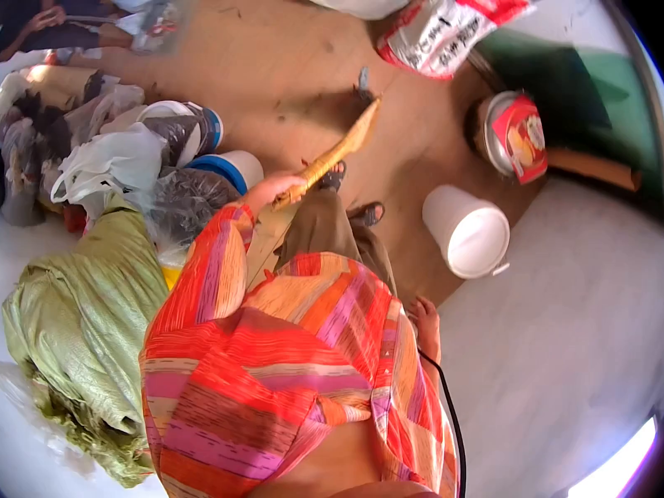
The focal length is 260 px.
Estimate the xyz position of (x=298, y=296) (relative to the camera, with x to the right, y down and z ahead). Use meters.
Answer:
(-0.034, 0.049, 0.260)

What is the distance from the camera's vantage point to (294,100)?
1.034 m

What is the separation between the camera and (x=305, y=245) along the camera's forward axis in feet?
1.766

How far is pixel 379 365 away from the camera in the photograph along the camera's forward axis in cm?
24.7

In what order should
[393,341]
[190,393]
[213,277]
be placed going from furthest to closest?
[393,341] → [213,277] → [190,393]

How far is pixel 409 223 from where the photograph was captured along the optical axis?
1329 mm

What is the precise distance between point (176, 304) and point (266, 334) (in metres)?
0.076

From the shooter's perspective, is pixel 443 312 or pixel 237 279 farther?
pixel 443 312

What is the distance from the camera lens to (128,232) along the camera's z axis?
0.491 meters

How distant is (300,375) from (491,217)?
0.983 metres

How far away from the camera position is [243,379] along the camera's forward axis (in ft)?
0.438

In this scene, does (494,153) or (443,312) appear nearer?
(494,153)

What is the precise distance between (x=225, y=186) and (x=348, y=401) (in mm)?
744

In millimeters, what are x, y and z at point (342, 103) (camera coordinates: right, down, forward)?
(61, -670, 1045)

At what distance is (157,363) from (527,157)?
131.4cm

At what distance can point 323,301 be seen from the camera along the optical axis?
0.882ft

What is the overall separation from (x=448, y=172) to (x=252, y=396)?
1379mm

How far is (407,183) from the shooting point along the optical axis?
1229 millimetres

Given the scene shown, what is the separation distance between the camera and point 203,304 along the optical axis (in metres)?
0.176

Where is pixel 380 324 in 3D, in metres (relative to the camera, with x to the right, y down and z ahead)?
(0.067, 0.101, 0.330)

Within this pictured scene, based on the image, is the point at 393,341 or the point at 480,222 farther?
the point at 480,222

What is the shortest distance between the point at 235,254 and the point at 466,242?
0.899 metres

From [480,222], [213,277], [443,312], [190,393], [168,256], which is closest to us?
[190,393]
